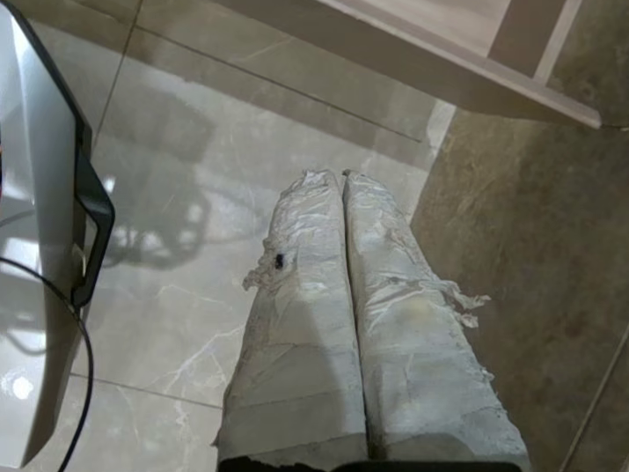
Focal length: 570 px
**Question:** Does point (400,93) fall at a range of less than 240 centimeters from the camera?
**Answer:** yes

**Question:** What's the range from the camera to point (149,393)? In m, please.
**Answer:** 1.021 meters

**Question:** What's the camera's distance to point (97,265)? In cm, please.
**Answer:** 75.2 centimeters

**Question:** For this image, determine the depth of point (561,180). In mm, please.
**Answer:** 739 millimeters

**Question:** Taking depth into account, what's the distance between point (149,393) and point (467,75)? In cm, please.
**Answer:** 78.2 centimeters

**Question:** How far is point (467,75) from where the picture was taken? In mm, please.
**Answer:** 550 millimeters

